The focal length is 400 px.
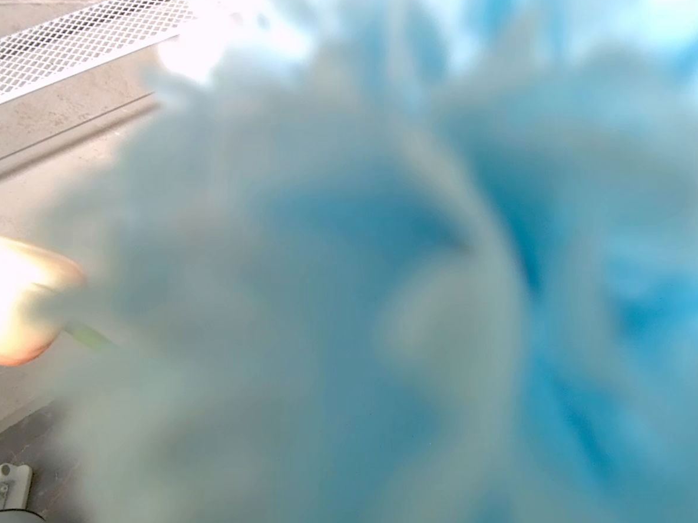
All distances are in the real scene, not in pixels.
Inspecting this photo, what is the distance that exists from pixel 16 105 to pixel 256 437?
416 mm

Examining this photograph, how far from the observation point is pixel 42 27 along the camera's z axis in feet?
1.098

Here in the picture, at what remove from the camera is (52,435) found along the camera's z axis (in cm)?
45.6

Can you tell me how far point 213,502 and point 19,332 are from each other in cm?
9.8

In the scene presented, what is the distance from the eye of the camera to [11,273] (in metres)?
0.130

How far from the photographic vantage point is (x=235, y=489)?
7.5 cm

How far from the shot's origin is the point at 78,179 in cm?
41.5

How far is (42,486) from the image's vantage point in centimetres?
42.2

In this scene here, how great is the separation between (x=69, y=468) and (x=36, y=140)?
11.41 inches

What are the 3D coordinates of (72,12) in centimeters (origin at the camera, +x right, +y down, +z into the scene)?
(-22.7, -19.5, 33.9)

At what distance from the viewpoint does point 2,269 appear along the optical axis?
5.10 inches

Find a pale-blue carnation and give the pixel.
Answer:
[500, 286]

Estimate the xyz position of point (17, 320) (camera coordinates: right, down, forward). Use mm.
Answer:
(-97, 16, 132)

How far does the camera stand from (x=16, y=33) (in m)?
0.332
